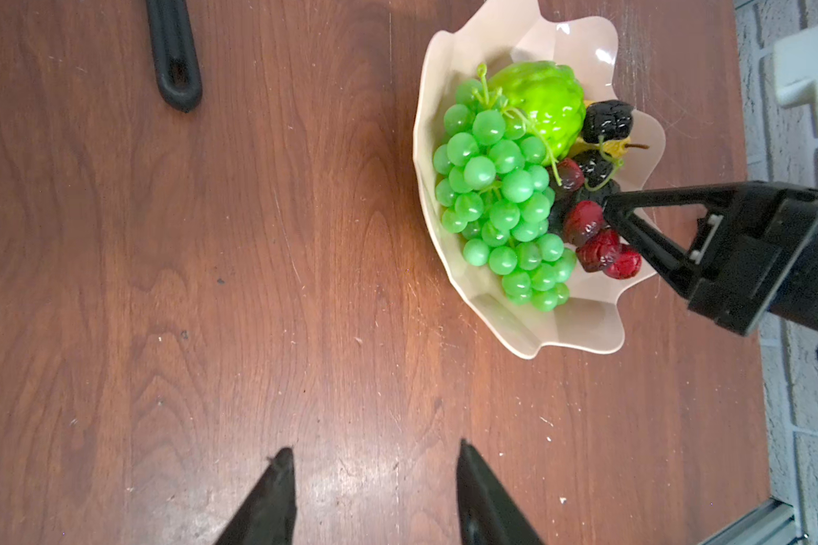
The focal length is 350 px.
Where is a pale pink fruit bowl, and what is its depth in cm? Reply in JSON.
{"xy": [564, 39], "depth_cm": 28.1}
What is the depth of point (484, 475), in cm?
8.0
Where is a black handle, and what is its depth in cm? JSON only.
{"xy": [170, 27], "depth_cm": 19.5}
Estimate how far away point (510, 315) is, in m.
0.252
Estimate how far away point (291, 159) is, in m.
0.235
